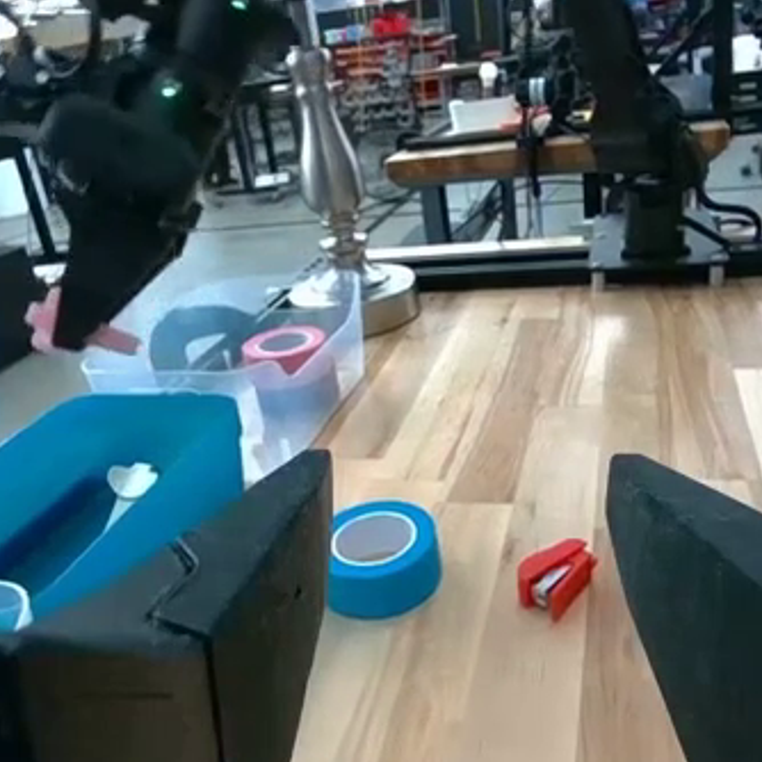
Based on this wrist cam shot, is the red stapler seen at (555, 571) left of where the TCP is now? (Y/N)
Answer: N
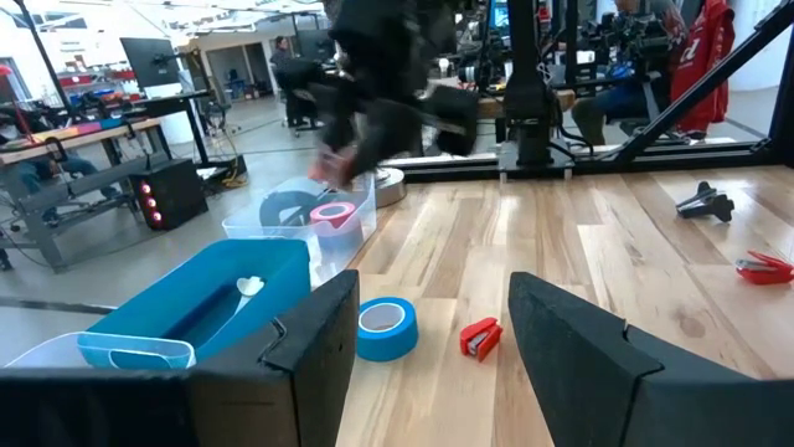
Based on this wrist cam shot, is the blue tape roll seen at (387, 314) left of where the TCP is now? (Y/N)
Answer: Y
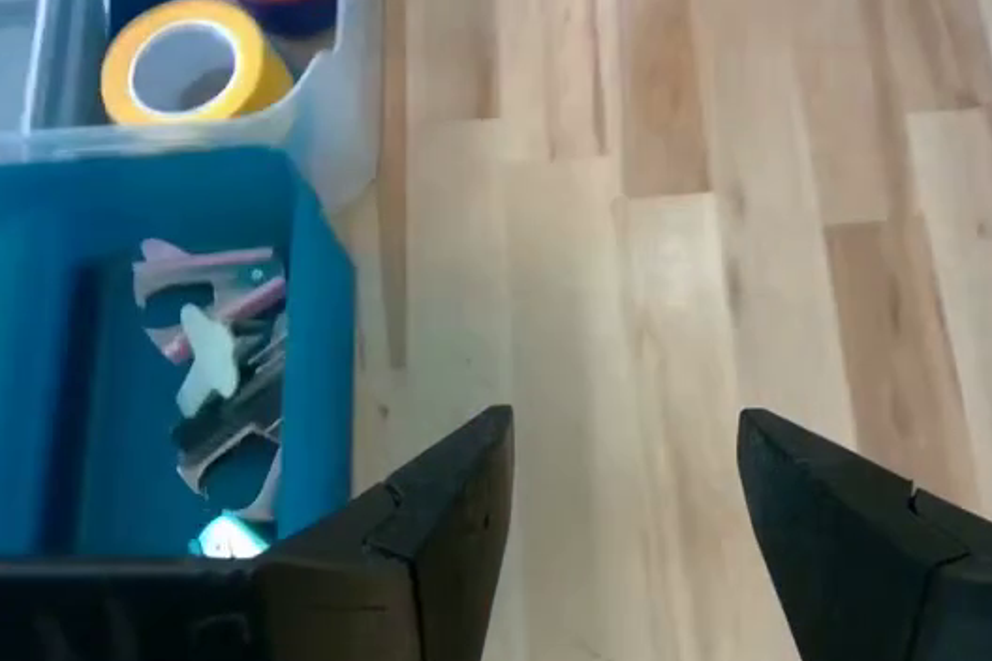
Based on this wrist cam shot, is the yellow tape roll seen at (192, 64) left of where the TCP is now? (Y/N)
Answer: Y
